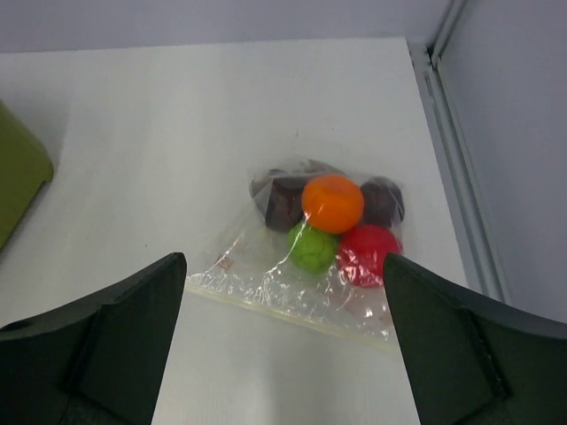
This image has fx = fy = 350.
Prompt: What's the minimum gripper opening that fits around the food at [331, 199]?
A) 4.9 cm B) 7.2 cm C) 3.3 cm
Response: B

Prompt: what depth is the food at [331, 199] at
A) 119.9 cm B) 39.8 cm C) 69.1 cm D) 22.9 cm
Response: B

